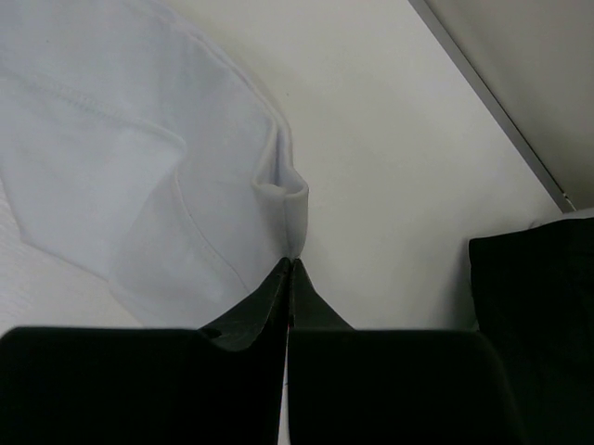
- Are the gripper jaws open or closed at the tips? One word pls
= Closed
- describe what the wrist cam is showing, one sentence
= A dark gripper is at a piece of white fabric with visible seams lying on a pale surface, with a black object at the right edge.
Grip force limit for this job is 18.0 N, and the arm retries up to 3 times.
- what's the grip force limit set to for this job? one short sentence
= The grip force limit is 18.0 N.
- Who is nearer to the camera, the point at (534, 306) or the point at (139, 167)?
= point at (139, 167)
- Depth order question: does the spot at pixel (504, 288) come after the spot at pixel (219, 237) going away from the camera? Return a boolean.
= True
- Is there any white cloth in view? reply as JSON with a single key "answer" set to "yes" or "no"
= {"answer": "yes"}
